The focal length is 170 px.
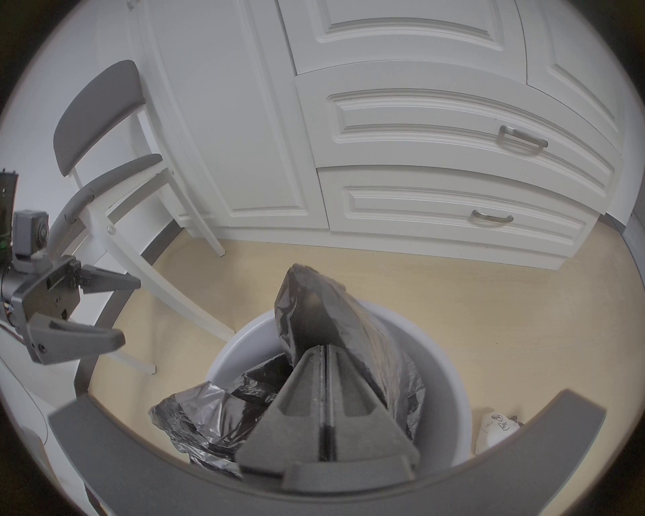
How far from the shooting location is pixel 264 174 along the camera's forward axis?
1.302ft

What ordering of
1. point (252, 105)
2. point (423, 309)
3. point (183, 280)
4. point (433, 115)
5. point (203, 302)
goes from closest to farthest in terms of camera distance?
point (433, 115) → point (252, 105) → point (423, 309) → point (203, 302) → point (183, 280)

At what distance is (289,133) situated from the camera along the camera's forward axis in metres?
0.303

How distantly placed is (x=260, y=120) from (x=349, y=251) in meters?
0.414

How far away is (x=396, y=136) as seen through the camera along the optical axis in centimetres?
25.0

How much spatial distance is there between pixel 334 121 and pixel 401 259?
0.382 m

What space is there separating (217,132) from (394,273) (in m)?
0.580

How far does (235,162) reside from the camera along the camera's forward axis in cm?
38.5

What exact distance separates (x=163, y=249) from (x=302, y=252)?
0.913m

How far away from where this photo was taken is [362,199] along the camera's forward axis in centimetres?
38.0

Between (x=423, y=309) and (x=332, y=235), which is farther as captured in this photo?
(x=332, y=235)

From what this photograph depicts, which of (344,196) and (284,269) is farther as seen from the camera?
(284,269)

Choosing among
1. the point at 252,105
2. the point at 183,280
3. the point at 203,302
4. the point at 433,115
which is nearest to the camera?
the point at 433,115

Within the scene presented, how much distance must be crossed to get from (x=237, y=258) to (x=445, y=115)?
0.707m

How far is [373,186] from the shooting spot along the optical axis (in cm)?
34.7

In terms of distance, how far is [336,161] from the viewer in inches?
12.63

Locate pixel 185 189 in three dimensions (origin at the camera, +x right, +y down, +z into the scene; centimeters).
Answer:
(-50.7, -25.5, 51.4)

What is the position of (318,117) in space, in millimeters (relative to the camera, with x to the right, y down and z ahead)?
(-7, -254, 262)

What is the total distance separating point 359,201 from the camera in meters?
0.386

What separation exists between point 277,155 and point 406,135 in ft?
0.875

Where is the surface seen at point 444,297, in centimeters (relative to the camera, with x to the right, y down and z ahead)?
(29.9, 9.5, 36.9)

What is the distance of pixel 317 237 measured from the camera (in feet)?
1.746

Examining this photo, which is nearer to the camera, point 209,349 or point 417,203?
point 417,203
